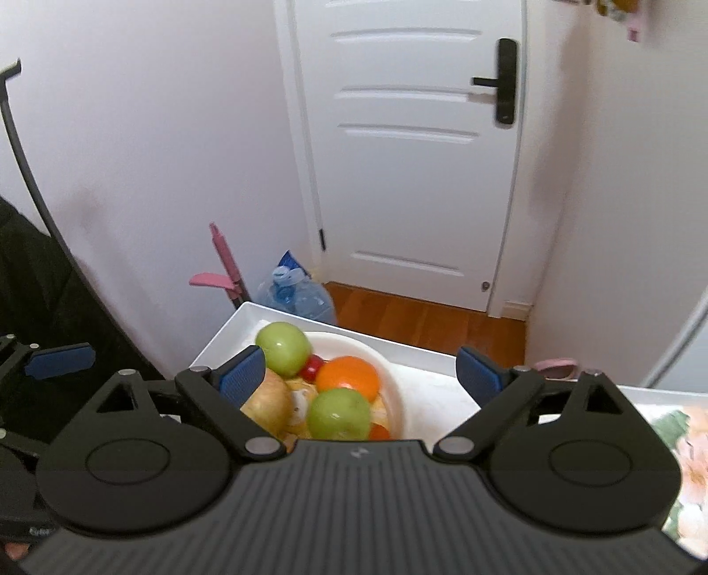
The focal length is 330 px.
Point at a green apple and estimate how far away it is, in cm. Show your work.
Location: (283, 348)
Edge pixels: (259, 331), (306, 363)
Apparent size = sqrt((306 - 259)^2 + (363 - 331)^2) = 57 px
Physical size: about 5.5 cm
Distance = focal length * physical size / apparent size = 330 * 5.5 / 57 = 31.8 cm
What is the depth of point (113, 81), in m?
0.46
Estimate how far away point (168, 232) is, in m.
0.75
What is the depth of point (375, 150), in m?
1.10
